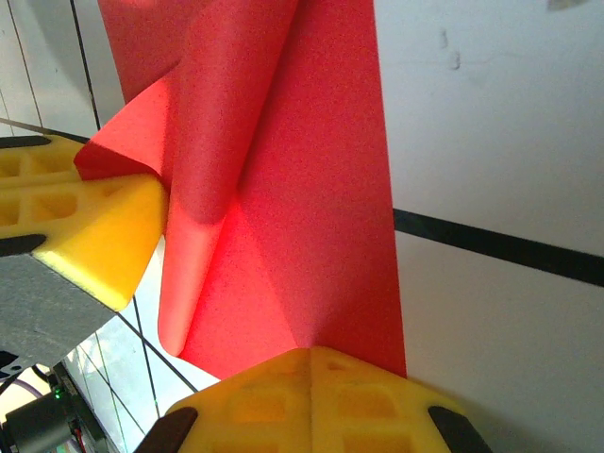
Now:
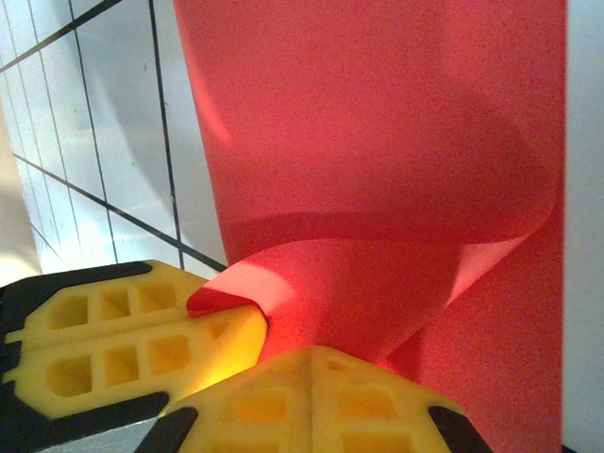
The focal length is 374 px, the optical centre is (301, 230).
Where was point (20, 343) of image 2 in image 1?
out of view
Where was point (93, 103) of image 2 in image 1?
[16, 15]
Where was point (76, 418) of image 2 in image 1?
out of view
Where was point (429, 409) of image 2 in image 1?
on the gripper
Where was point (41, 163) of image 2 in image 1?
out of view
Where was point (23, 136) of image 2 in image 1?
out of view
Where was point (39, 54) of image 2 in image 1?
out of view
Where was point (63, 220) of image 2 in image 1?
hidden
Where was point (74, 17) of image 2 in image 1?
out of view
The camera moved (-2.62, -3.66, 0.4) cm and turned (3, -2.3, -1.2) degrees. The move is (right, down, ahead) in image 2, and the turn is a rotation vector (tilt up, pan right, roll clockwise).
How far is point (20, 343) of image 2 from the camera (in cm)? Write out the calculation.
Same point in image 1: out of view, so can't triangulate
Estimated depth ≈ 9.6 cm
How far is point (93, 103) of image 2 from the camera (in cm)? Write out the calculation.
Same point in image 1: (16, 15)
Lens distortion: small
Corrected for the turn = (16, 15) rotated by (-3, 2.3, 1.2) degrees = (51, 41)
Shift in y = 41 - 103 = -62 px
Pixels from centre = 41 - 230 = -189 px
Depth = (focal length × move down - pixels from centre × move ahead) / shift = (374 × (-3.66) - (-189) × 0.4) / (-62) = (-1368.84 - (-75.6)) / (-62) = -1293.24 / (-62) = 20.9 cm
